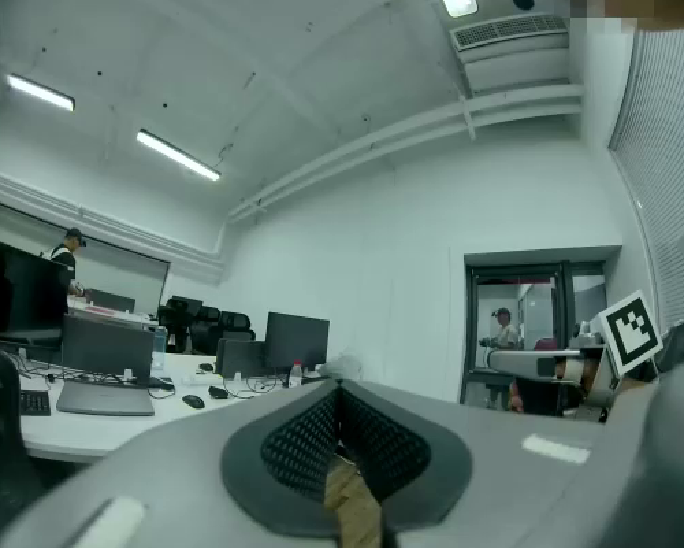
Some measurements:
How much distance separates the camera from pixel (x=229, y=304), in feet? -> 11.0 ft.
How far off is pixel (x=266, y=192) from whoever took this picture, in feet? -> 8.9 ft.
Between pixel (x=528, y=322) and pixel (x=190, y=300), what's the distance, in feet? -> 13.5 ft.
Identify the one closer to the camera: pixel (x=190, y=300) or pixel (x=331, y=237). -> Pixel (x=331, y=237).
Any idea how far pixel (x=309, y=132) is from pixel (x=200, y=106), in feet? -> 4.8 ft.
